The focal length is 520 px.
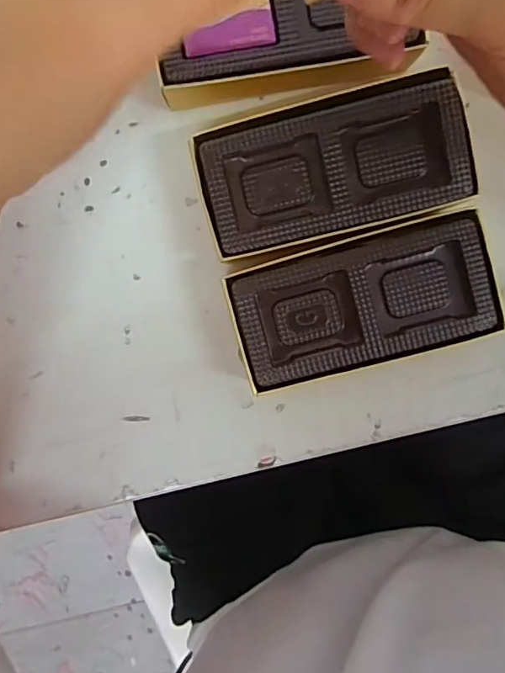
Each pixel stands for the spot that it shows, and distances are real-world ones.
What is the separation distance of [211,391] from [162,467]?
0.153 feet

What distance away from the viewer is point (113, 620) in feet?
3.427

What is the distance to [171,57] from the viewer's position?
0.214m

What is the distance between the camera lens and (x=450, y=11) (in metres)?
0.122

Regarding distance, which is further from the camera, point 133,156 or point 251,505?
point 251,505

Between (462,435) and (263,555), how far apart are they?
0.609 ft

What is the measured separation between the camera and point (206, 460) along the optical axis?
10.47 inches

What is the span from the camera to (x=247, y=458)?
266 millimetres

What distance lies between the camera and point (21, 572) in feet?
3.477

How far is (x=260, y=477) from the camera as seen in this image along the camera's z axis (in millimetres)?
443

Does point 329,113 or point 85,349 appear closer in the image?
point 329,113

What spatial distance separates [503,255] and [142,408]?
0.638 ft

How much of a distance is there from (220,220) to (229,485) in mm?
287

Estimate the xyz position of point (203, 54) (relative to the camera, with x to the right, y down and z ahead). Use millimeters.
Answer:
(-21, -120, 216)

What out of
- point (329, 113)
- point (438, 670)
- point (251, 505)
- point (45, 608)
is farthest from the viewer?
point (45, 608)

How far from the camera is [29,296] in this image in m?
0.259

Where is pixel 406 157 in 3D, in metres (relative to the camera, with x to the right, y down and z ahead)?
(0.066, -0.077, 0.221)

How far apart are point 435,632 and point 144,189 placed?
25.6cm

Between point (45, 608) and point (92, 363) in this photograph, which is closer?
point (92, 363)

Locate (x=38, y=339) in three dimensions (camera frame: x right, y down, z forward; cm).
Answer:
(-10.7, 0.1, 26.0)

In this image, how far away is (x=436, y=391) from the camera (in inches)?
10.37

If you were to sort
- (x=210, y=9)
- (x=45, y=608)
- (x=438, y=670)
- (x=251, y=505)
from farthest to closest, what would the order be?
(x=45, y=608) > (x=251, y=505) > (x=438, y=670) > (x=210, y=9)

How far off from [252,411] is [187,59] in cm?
16.5
